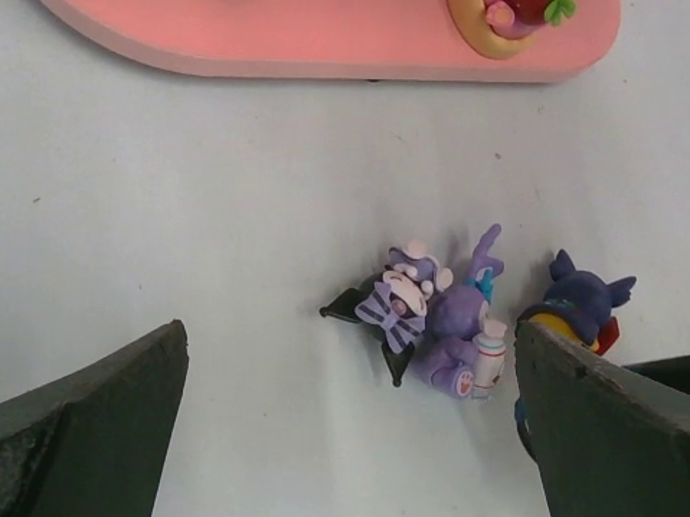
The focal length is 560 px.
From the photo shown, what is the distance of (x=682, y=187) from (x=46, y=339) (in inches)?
17.00

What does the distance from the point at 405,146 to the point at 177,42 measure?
0.439 ft

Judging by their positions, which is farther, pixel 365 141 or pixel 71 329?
pixel 365 141

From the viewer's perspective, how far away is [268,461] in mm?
246

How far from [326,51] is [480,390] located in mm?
184

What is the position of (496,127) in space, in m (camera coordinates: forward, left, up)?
(0.357, -0.096, 0.083)

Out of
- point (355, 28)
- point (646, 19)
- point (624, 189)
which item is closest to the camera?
point (355, 28)

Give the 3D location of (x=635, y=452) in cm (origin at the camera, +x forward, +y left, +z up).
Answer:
(8.4, -4.5, -3.0)

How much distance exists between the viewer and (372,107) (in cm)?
32.1

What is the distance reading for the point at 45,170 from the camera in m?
0.24

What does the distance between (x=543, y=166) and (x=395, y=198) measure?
118 mm

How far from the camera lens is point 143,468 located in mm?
120

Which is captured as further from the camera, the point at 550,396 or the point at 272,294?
the point at 272,294

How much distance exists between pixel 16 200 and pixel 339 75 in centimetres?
16.5

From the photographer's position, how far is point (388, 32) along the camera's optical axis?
30.4cm

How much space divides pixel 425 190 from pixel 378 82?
0.07 m

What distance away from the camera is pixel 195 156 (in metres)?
0.27

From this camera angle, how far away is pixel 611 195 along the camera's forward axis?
15.17 inches

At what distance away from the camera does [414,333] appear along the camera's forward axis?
252mm

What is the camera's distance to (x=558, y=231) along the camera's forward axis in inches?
13.98

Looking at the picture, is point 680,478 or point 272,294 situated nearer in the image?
point 680,478

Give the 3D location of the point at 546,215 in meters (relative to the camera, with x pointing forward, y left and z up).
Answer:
(0.355, -0.128, 0.027)

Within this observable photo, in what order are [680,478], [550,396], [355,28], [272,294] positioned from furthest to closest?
[355,28] > [272,294] > [550,396] > [680,478]
